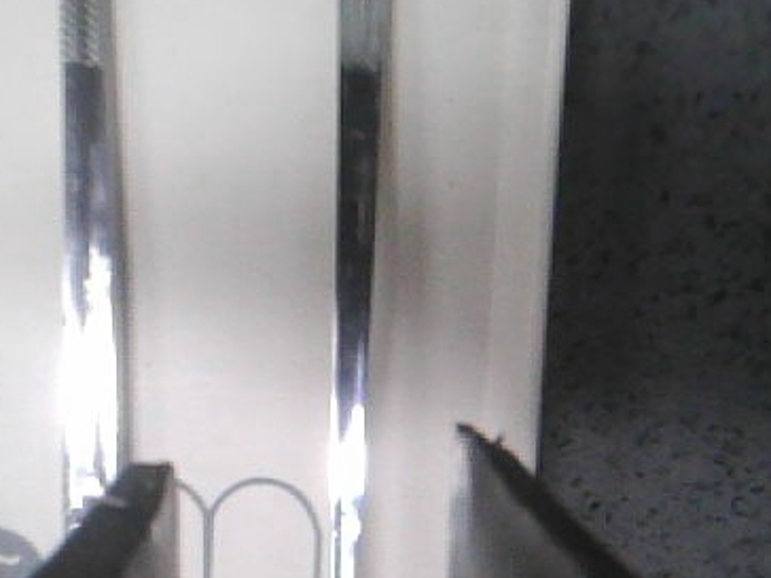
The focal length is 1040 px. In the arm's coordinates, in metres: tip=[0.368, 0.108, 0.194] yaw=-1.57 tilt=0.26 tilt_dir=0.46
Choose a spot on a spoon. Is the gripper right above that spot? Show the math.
Spoon: at (354, 299)
Spot straight below the gripper: (373, 358)
Error right in the picture ≈ -0.004 m
Error up in the picture ≈ 0.012 m
Picture right, in the arm's axes = (cos(yaw), sin(yaw)) = (cos(-1.57), sin(-1.57)) = (0.001, -1.000)
Picture up, in the arm's axes = (-sin(yaw), cos(yaw)) = (1.000, 0.001)
Move = error right × picture right + error up × picture up = -0.004 × (0.001, -1.000) + 0.012 × (1.000, 0.001) = (0.012, 0.004) m
Goal = tip + move = (0.368, 0.108) + (0.012, 0.004) = (0.380, 0.112) m
Distance to move = √(0.012² + 0.004²) = 0.013 m
Lined up (within 0.02 m)? 0.013 < 0.02, so yes
